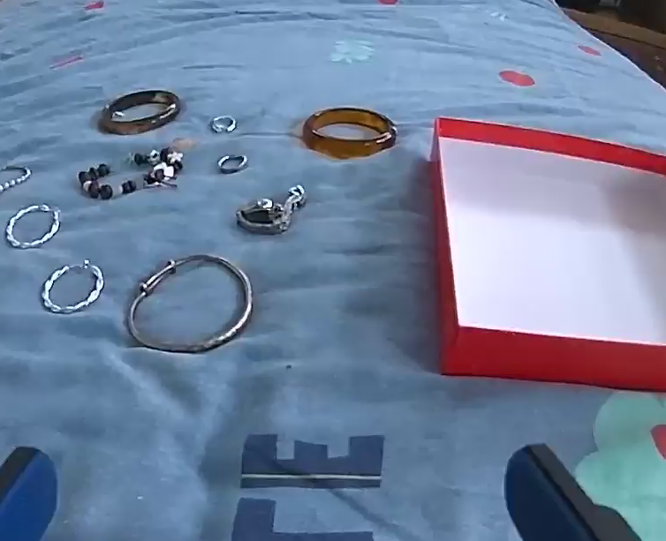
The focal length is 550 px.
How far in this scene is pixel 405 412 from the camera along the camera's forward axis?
0.24m

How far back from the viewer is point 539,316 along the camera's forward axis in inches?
11.45

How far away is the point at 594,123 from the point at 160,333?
18.18 inches

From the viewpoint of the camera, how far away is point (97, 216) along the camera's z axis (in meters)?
0.35

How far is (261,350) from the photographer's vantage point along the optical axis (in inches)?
10.38

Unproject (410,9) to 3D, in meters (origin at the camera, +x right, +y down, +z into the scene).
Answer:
(0.135, -0.431, 0.817)

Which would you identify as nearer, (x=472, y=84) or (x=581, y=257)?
(x=581, y=257)

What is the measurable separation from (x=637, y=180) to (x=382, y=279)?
0.25m

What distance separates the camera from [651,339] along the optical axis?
27.9cm

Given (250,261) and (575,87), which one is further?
(575,87)

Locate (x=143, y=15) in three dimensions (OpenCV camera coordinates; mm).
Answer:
(-292, -411, 758)

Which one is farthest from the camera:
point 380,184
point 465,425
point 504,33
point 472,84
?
point 504,33

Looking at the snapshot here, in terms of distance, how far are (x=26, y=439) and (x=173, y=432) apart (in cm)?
7.2

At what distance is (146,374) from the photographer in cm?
25.0

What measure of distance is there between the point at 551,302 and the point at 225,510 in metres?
0.21

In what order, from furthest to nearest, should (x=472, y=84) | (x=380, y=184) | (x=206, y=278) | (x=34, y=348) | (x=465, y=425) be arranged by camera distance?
(x=472, y=84) > (x=380, y=184) > (x=206, y=278) > (x=34, y=348) > (x=465, y=425)

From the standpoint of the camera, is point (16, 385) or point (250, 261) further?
point (250, 261)

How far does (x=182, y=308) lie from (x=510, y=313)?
0.18 m

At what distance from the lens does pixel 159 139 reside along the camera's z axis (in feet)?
1.38

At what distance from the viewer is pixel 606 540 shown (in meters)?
0.07

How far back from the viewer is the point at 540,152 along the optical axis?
15.35 inches

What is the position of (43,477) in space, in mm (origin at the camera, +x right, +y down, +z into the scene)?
(-58, 42, 93)

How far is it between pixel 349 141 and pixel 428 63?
26.6 cm
